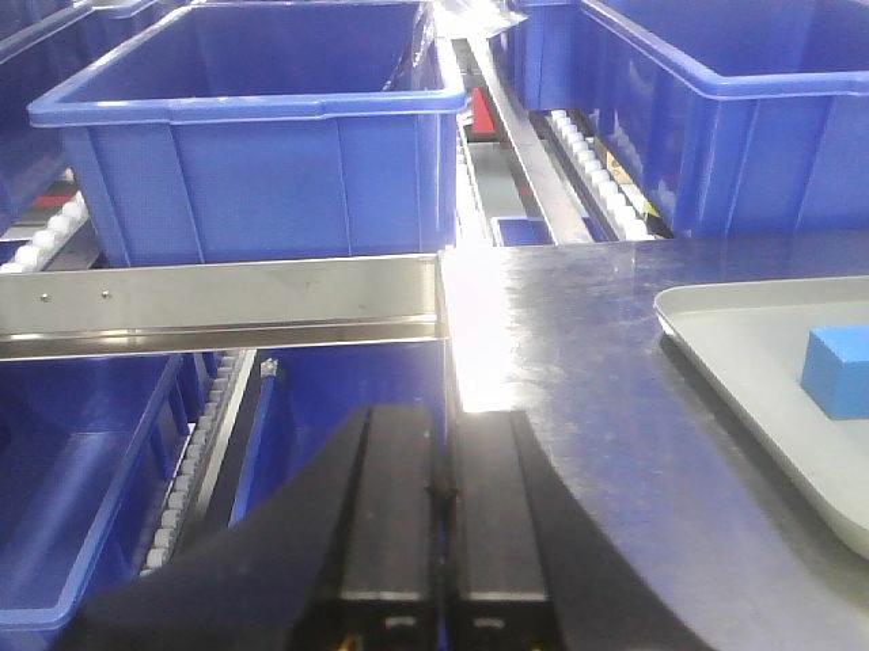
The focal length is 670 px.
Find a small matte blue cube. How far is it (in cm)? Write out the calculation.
Location: (837, 353)
Opposite edges: (835, 327), (835, 418)
Size in pixels = 418 − 327 = 91 px
Physical size ≈ 4.7 cm
Distance from the camera = focal length × physical size ÷ size in pixels = 670 × 4.7 ÷ 91 = 34.6 cm
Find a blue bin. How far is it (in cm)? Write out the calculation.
Location: (239, 134)
Opposite edges: (65, 139), (455, 122)
Size in pixels = √((455 − 65)² + (139 − 122)²) = 390 px
Physical size ≈ 31.8 cm
Distance from the camera = focal length × physical size ÷ size in pixels = 670 × 31.8 ÷ 390 = 54.6 cm
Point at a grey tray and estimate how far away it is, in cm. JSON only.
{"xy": [743, 331], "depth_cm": 43.8}
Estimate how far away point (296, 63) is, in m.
0.995
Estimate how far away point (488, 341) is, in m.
0.453
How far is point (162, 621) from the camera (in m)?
0.061
